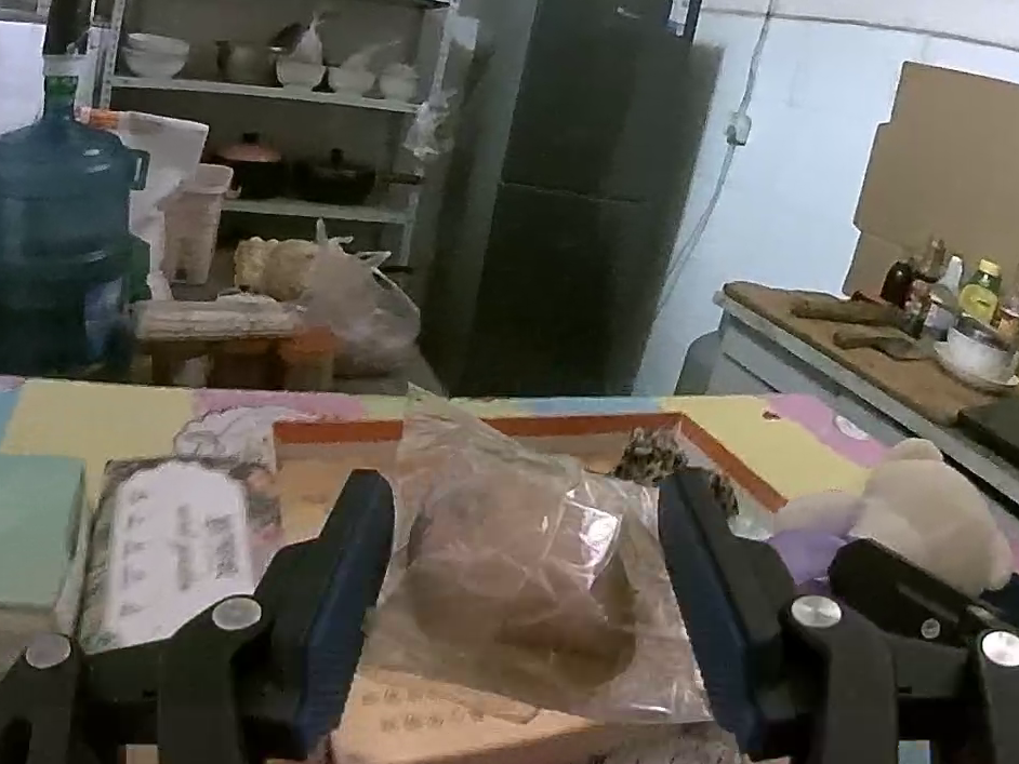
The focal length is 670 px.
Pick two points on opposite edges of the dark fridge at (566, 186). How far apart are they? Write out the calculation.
Actual size ≈ 79.5 cm
Endpoints: (452, 161), (678, 211)
Size in pixels = √((678 − 452)² + (211 − 161)²) = 231 px
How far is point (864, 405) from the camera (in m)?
1.021
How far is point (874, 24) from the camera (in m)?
1.567
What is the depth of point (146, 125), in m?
1.090
